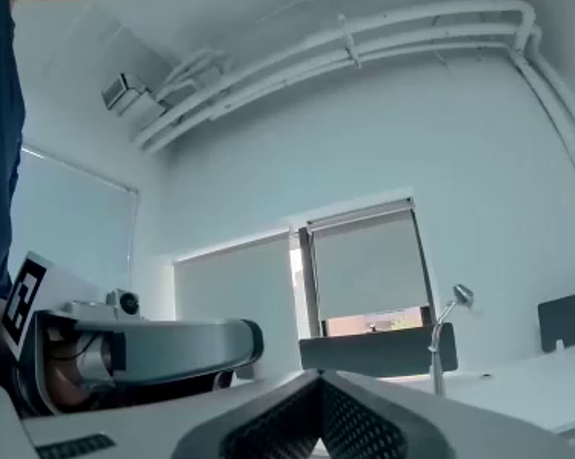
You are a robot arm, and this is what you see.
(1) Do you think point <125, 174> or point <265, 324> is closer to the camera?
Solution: point <265, 324>
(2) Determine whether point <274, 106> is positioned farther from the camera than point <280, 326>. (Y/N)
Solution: Y
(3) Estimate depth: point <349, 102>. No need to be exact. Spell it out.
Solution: one hundred fifty-nine centimetres
